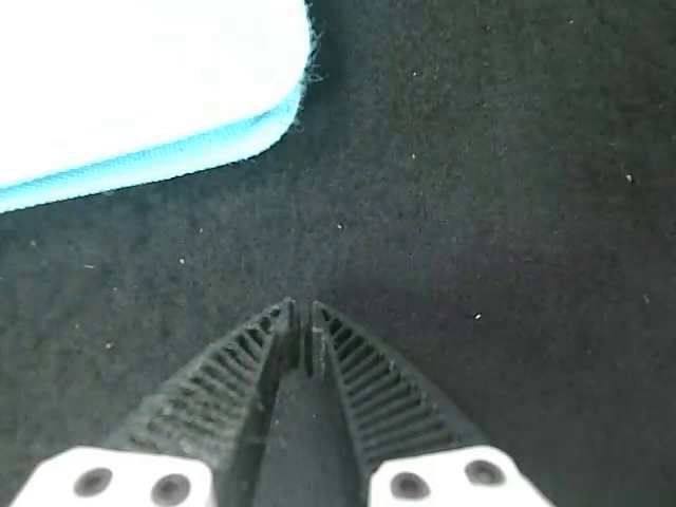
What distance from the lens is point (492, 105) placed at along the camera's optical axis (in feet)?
0.478

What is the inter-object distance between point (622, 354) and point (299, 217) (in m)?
0.103

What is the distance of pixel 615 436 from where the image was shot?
0.139m

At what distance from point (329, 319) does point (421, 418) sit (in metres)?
0.039

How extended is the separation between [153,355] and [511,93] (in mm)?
131

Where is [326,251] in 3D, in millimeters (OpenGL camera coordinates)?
(-1, -1, -145)

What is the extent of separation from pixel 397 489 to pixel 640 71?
0.140 metres

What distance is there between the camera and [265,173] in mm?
147

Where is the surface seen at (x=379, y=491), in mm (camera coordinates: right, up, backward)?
(8, -38, -76)

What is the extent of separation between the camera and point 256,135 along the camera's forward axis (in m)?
0.144

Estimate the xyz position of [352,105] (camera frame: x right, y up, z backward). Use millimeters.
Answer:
(6, 44, -147)

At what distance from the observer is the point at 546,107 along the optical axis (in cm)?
14.5

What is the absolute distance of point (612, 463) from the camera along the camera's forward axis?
0.455 feet

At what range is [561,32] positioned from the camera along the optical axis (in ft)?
0.478

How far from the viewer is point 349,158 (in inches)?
5.76

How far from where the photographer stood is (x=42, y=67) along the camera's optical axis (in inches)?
5.92

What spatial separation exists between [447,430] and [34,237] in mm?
132

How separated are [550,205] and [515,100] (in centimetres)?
3.3
